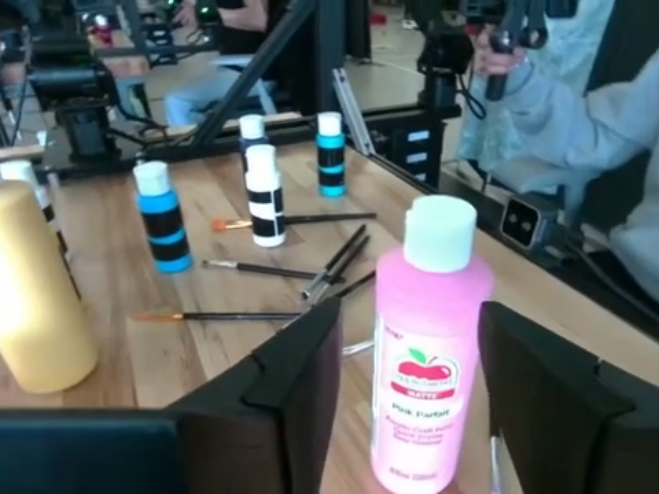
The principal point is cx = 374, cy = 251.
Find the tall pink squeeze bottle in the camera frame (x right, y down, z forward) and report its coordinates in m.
0.023, 0.011, 0.174

